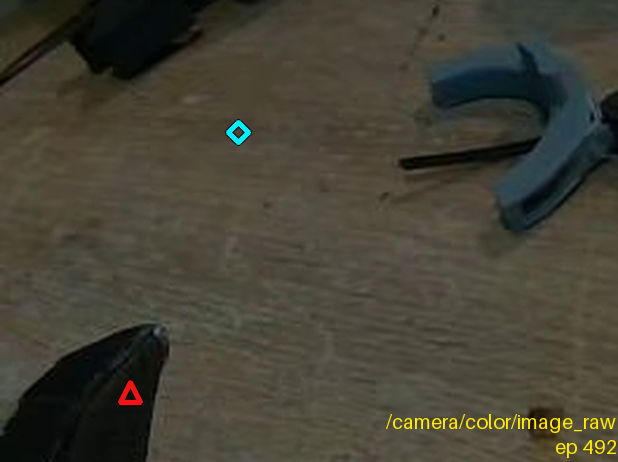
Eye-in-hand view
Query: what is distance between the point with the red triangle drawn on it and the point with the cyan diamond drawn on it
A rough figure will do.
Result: ~7 inches.
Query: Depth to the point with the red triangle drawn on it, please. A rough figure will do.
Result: ~4 inches.
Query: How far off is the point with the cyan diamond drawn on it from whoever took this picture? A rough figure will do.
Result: ~11 inches.
